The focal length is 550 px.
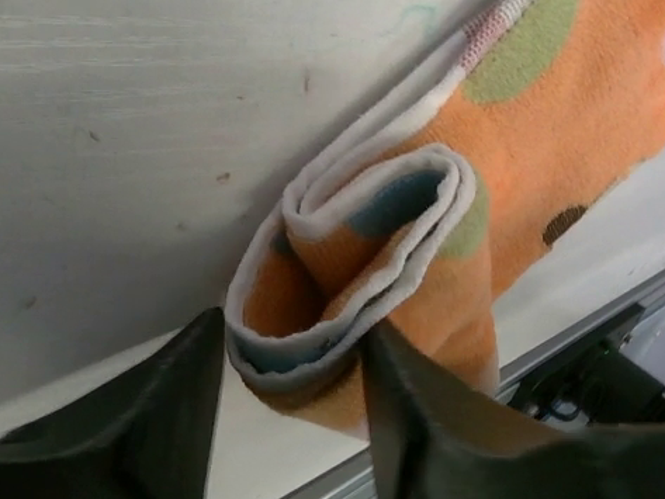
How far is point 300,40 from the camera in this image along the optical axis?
11.9 cm

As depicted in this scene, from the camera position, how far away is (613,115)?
0.646 ft

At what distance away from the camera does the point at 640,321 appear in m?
0.589

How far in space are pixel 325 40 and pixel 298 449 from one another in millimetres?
185

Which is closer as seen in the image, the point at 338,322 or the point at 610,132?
the point at 338,322

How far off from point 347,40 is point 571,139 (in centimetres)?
10.4

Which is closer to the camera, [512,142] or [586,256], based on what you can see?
[512,142]

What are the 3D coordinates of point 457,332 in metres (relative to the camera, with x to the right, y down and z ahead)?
(0.043, 0.029, 0.193)

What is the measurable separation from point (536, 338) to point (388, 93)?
300mm

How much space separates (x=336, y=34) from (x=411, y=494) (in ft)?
0.323

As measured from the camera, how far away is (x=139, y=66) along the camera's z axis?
0.330 ft

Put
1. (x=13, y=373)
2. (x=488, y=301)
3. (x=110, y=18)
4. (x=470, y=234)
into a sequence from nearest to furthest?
(x=110, y=18)
(x=13, y=373)
(x=470, y=234)
(x=488, y=301)

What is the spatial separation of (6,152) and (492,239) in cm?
15.9

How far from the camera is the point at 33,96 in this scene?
0.302ft

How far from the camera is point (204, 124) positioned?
4.60 inches

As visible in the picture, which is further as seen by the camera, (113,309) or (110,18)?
(113,309)

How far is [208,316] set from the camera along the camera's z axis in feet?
0.437

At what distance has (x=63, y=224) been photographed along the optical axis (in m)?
0.110

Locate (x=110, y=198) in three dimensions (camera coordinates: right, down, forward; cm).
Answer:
(-4.7, -1.1, 11.3)

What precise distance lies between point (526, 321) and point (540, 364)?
9.6 centimetres

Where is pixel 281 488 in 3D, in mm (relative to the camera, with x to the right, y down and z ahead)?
(-24, 112, 262)

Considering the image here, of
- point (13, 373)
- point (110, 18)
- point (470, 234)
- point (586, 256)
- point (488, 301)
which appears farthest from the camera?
point (586, 256)

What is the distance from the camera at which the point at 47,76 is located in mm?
92
